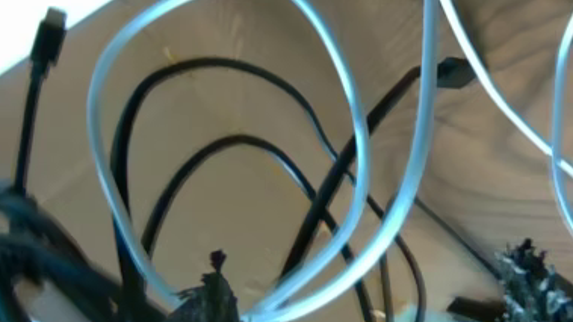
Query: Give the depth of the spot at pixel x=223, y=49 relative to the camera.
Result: The depth is 24.4 in.
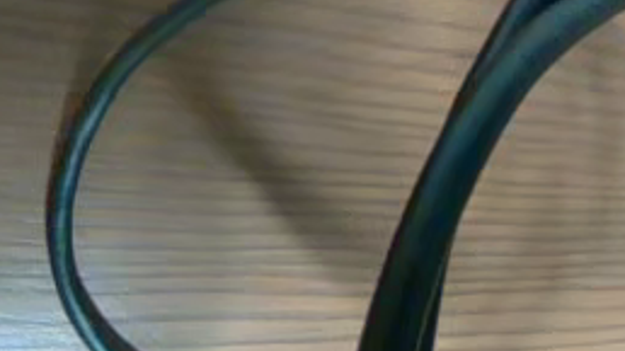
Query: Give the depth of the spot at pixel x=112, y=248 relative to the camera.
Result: The depth is 6.6 in.
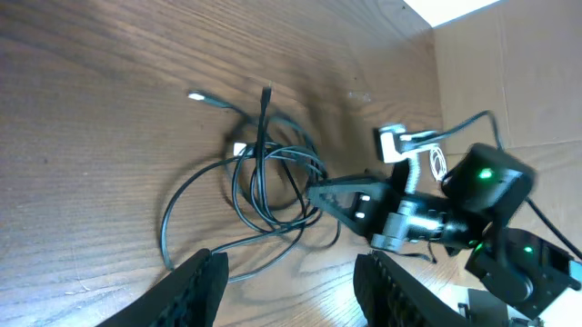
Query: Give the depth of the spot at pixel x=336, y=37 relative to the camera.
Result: The depth is 20.9 in.
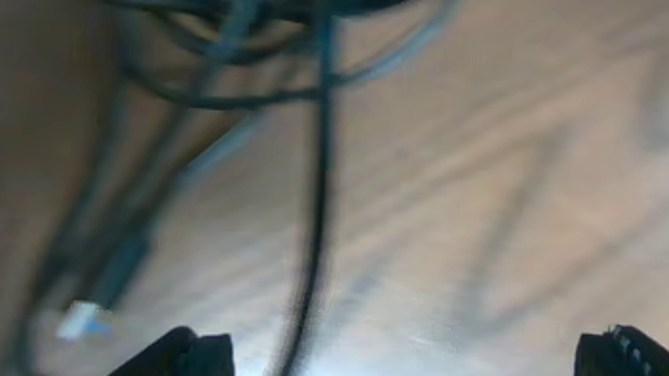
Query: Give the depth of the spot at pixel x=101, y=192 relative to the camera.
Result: The depth is 9.2 in.
